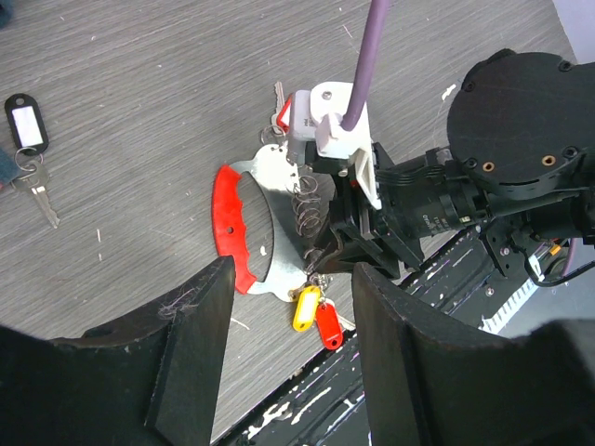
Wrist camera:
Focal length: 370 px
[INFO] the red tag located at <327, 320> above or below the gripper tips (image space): Below.
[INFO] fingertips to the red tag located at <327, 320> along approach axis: 7 cm.
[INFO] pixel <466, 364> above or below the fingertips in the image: Below.
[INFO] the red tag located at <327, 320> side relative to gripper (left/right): Right.
